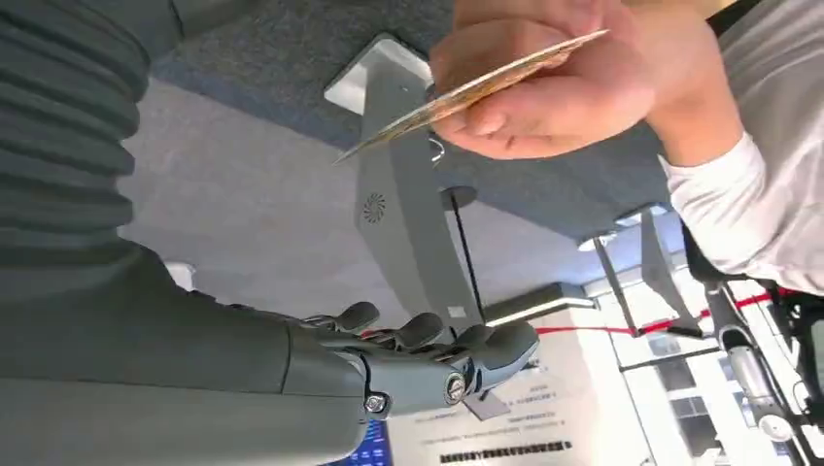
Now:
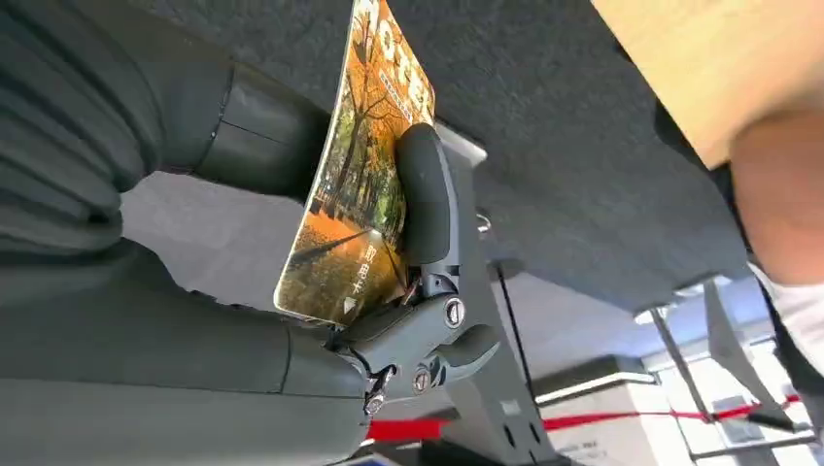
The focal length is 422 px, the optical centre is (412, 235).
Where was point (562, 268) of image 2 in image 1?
[512, 197]
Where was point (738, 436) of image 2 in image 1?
[660, 350]
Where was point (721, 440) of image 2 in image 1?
[647, 354]
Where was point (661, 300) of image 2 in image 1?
[603, 229]
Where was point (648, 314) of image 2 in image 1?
[591, 242]
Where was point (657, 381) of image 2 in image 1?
[596, 305]
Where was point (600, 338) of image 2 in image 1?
[547, 266]
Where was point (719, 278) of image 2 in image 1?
[655, 208]
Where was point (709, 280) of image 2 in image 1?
[647, 209]
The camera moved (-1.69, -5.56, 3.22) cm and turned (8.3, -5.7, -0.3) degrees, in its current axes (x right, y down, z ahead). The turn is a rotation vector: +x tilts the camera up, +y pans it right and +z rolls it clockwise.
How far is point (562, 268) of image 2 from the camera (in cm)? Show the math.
In image 1: (512, 197)
Lens distortion: small
Without the rotation = (512, 197) rotated by (-8.3, 5.7, 0.3) degrees = (557, 259)
Disparity in y = 259 - 268 = -9 px, too small to triangulate
Depth ≈ 247.3 cm
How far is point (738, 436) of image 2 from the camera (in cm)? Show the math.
In image 1: (660, 350)
Lens distortion: small
Without the rotation = (660, 350) rotated by (-8.3, 5.7, 0.3) degrees = (736, 431)
Disparity in y = 431 - 436 = -5 px, too small to triangulate
Depth ≈ 445.7 cm
